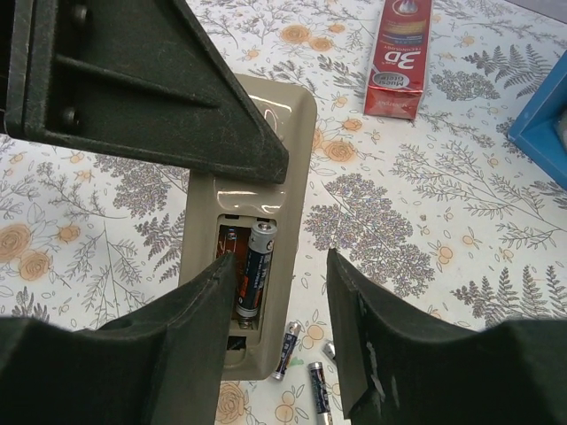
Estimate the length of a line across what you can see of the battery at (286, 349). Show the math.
Real span ≈ 4.4 cm
Endpoints: (276, 379), (296, 321)
Apparent span = √((296 - 276)² + (379 - 321)²) = 61 px
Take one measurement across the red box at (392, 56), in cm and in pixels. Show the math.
Real span ≈ 5.6 cm
Endpoints: (373, 54), (427, 61)
Apparent span = √((427 - 373)² + (61 - 54)²) = 54 px
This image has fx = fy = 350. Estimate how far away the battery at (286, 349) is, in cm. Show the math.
Distance from the camera = focal length · real span / apparent span = 350 · 4.4 / 61 = 25.2 cm
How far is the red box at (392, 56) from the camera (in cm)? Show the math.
Distance from the camera = focal length · real span / apparent span = 350 · 5.6 / 54 = 36.3 cm
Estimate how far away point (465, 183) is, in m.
0.331
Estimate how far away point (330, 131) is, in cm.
37.1
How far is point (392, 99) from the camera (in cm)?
35.2
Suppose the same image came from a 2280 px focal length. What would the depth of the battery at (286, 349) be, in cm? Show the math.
Distance from the camera = focal length · real span / apparent span = 2280 · 4.4 / 61 = 164.5 cm
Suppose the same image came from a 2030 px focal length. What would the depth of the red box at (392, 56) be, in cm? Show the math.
Distance from the camera = focal length · real span / apparent span = 2030 · 5.6 / 54 = 210.5 cm
